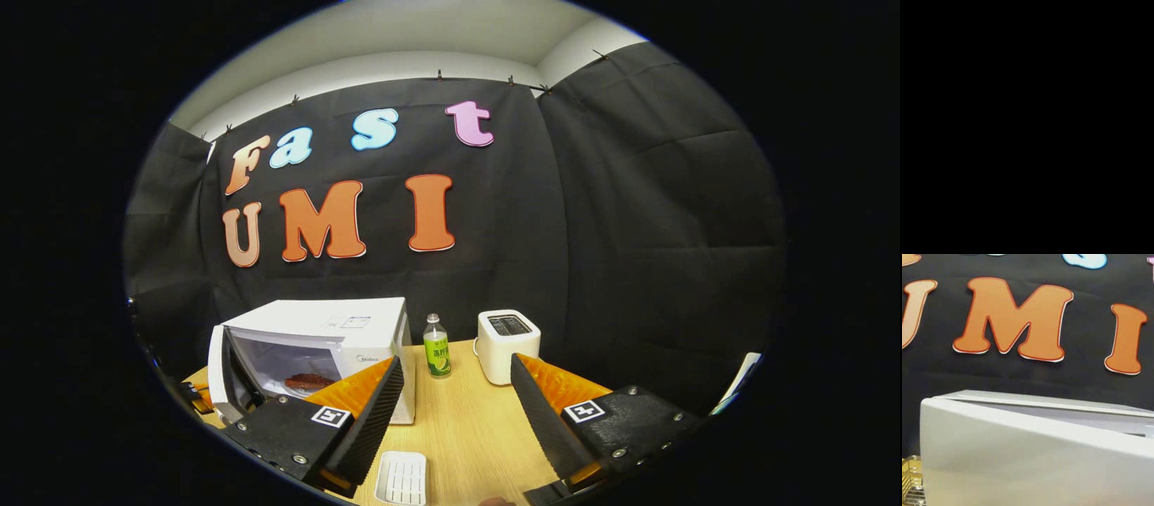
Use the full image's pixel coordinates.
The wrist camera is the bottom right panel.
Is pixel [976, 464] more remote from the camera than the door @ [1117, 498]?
yes
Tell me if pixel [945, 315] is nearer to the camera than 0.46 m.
no
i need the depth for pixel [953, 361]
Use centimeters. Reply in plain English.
The range from the camera to pixel [953, 361] is 75.4 cm.
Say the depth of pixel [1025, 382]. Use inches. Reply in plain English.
In camera coordinates, pixel [1025, 382] has a depth of 30.7 in.
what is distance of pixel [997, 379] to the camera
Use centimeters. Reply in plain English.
In camera coordinates, pixel [997, 379] has a depth of 77.2 cm.
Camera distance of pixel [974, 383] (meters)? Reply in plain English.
Seen from the camera, pixel [974, 383] lies at a depth of 0.764 m.
